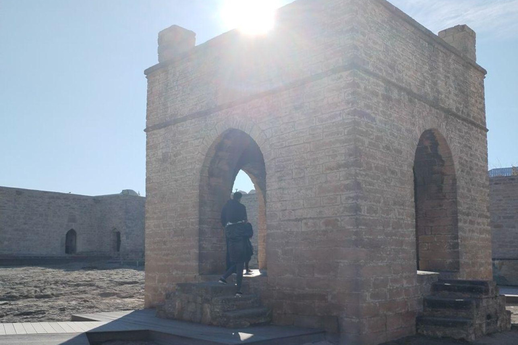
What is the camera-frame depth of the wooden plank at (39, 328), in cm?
766.4
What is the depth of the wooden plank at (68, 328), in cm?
779.7
